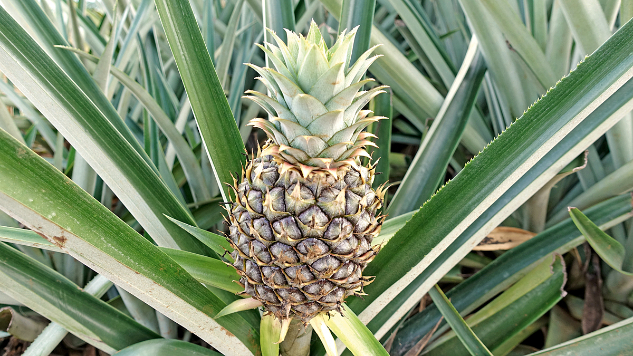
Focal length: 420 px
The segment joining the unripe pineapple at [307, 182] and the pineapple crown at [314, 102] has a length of 71 millimeters.
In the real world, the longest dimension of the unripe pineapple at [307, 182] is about 268 millimeters.
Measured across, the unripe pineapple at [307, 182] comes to 130 millimeters.
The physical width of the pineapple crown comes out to 126 millimeters.
